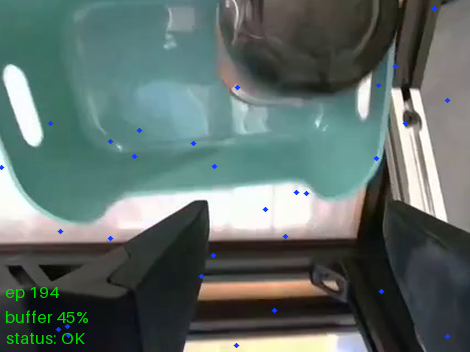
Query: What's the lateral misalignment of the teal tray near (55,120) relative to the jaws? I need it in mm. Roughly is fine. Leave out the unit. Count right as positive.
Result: -112
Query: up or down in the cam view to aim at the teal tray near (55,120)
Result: up
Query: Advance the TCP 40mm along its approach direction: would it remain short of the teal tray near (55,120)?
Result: Yes
